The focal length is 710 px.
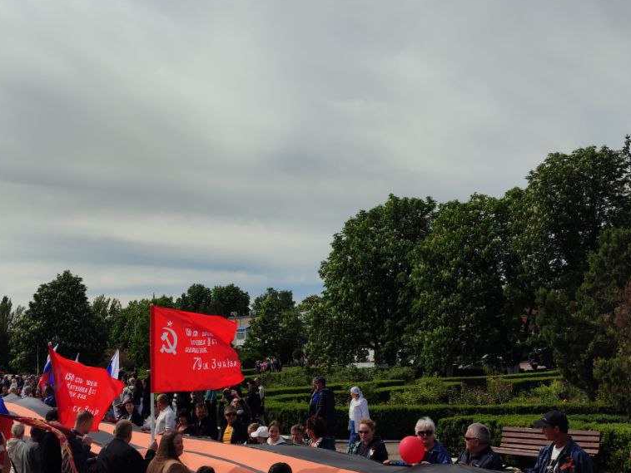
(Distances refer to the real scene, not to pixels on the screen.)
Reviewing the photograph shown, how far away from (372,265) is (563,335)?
2534cm

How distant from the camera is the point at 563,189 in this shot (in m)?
40.5

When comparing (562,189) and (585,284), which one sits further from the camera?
(562,189)

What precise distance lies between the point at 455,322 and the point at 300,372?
1017cm

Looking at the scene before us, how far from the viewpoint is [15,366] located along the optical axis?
69.6 meters

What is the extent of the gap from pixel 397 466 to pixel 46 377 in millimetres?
11938

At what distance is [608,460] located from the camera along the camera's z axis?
14.6 m

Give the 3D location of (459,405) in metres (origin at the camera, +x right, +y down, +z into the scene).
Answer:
(4.49, 5.30, 22.34)

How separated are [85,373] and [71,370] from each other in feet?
0.78

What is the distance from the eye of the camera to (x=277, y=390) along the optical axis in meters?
34.3

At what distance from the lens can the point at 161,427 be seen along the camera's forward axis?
12963mm

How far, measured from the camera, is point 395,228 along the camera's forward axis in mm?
48865

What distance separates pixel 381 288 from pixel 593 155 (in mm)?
15309

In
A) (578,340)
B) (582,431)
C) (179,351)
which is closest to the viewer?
(179,351)

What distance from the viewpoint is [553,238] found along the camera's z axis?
40.6 metres

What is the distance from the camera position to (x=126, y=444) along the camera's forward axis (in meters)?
7.70

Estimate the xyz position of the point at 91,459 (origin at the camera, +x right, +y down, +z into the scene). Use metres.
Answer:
(-3.22, 3.20, 9.91)

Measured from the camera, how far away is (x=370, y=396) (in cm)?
3113

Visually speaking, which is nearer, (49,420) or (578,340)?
(49,420)

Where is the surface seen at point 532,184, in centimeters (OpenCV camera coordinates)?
(1266, -300, 4235)

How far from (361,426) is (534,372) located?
1387 inches

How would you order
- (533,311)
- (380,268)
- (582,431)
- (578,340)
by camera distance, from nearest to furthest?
1. (582,431)
2. (578,340)
3. (533,311)
4. (380,268)

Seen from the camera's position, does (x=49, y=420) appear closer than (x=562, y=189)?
Yes
